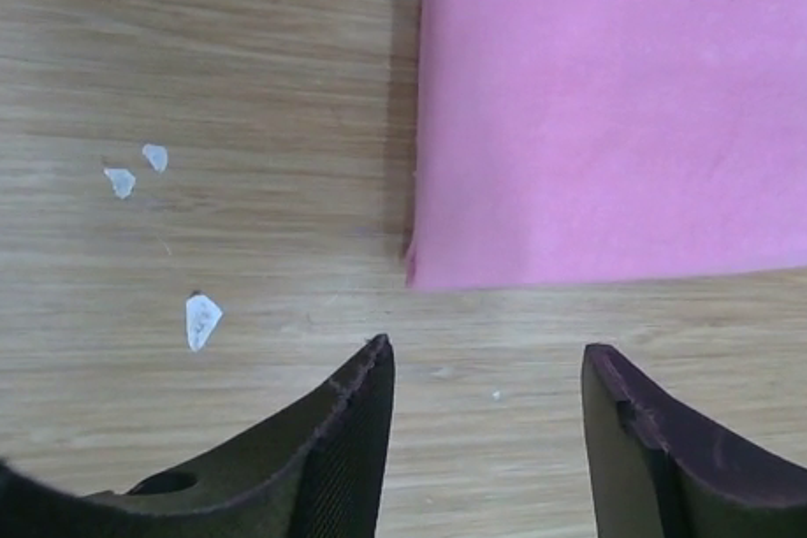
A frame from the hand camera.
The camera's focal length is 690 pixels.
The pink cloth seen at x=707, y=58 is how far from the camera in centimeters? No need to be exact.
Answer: 19 cm
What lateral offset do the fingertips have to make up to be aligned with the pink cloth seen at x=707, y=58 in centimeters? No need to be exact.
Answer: Right: 6 cm
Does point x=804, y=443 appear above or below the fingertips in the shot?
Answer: Below
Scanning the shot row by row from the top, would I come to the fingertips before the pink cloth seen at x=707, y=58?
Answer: No
